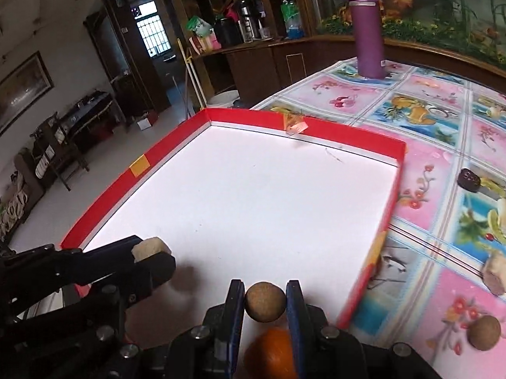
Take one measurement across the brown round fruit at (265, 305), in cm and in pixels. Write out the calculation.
True size ≈ 2.0 cm
Endpoints: (265, 281), (265, 322)
Size in the image = 322 − 281 = 41 px
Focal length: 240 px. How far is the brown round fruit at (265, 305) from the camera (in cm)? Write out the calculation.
Depth = focal length × true size ÷ size in the image = 240 × 2.0 ÷ 41 = 11.7 cm
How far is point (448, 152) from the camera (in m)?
0.201
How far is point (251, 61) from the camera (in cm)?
127.0
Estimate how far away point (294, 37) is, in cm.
108.0
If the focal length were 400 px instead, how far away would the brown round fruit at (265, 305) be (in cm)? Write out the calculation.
Depth = focal length × true size ÷ size in the image = 400 × 2.0 ÷ 41 = 19.5 cm
